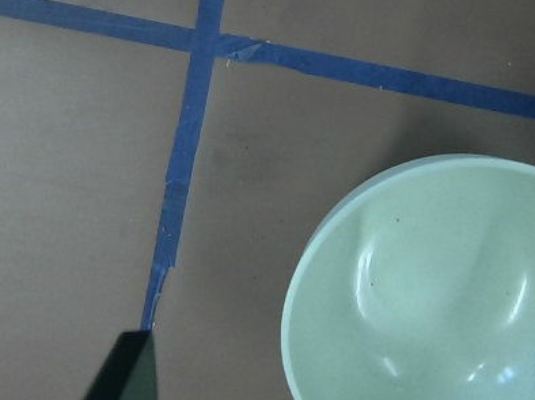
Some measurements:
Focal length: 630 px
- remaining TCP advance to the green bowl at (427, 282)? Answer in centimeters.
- Estimated 12.3 centimeters.
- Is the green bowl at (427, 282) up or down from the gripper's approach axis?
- Move the gripper down.
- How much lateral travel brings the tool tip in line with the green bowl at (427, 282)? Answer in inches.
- Best guess: 1.8 inches right.
